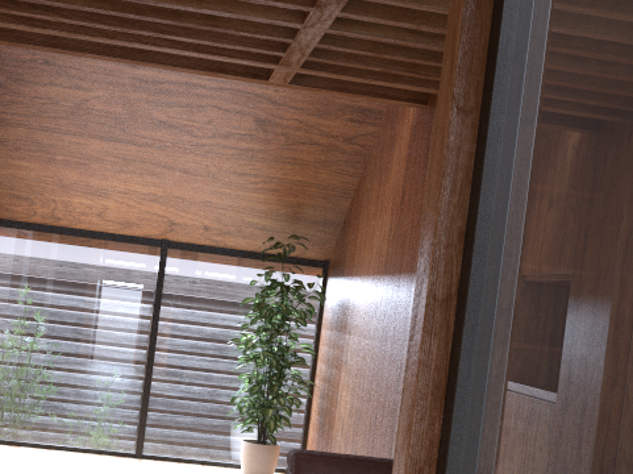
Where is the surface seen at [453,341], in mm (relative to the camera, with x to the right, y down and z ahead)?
(241, 184, 2044)

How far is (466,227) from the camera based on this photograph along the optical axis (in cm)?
206

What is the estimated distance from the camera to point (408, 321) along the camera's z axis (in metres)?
5.72

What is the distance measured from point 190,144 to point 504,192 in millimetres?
5547

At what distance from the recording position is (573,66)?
5.63ft

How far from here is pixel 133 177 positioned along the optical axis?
25.2 feet

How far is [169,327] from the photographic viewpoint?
827cm

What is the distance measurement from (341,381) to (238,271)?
143cm

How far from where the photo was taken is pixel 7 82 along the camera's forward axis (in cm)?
694

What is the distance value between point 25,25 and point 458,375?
3.81 meters

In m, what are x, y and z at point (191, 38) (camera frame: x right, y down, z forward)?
(-0.54, -0.85, 5.11)

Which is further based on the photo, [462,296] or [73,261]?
[73,261]

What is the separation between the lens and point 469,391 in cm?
199

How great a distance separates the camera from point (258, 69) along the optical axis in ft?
19.2

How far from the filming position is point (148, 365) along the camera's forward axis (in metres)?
8.20

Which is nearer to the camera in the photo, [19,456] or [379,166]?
[379,166]

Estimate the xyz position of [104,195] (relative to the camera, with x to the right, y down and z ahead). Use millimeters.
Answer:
(-1421, -275, 7852)

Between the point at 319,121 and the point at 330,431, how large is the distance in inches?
77.4

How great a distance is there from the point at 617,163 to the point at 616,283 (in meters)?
0.16

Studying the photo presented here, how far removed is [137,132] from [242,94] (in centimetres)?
77

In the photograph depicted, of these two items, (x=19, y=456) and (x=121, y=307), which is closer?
(x=19, y=456)

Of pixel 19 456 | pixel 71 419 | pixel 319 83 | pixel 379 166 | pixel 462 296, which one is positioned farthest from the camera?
pixel 71 419

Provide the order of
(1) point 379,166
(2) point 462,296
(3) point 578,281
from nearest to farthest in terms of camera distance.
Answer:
(3) point 578,281
(2) point 462,296
(1) point 379,166
